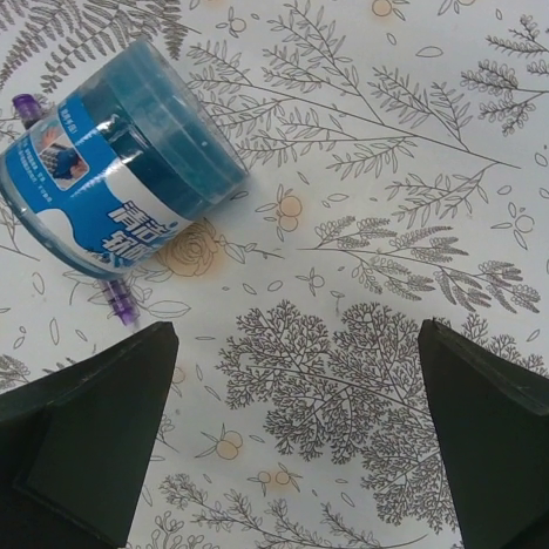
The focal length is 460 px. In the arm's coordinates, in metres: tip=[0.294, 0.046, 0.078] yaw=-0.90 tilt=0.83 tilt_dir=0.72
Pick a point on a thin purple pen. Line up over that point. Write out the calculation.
Thin purple pen: pixel (31, 112)
Spot straight below the gripper: (306, 307)
Error right in the image ≈ -0.126 m
Error up in the image ≈ 0.090 m
Image right, in the arm's axes = (cos(yaw), sin(yaw)) = (cos(-0.90), sin(-0.90)) = (0.622, -0.783)
Image up, in the arm's axes = (-sin(yaw), cos(yaw)) = (0.783, 0.622)
Move = error right × image right + error up × image up = -0.126 × (0.622, -0.783) + 0.090 × (0.783, 0.622) = (-0.008, 0.155) m
Goal = tip + move = (0.294, 0.046) + (-0.008, 0.155) = (0.286, 0.201) m
Distance to move = √((-0.008)² + 0.155²) = 0.155 m
Already lined up (within 0.02 m)? 0.155 ≥ 0.02, so no
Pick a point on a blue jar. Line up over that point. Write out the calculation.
Blue jar: pixel (129, 161)
Spot straight below the gripper: (306, 307)
Error right in the image ≈ -0.056 m
Error up in the image ≈ 0.056 m
Image right, in the arm's axes = (cos(yaw), sin(yaw)) = (cos(-0.90), sin(-0.90)) = (0.622, -0.783)
Image up, in the arm's axes = (-sin(yaw), cos(yaw)) = (0.783, 0.622)
Move = error right × image right + error up × image up = -0.056 × (0.622, -0.783) + 0.056 × (0.783, 0.622) = (0.009, 0.079) m
Goal = tip + move = (0.294, 0.046) + (0.009, 0.079) = (0.303, 0.125) m
Distance to move = √(0.009² + 0.079²) = 0.080 m
Already lined up (within 0.02 m)? 0.080 ≥ 0.02, so no
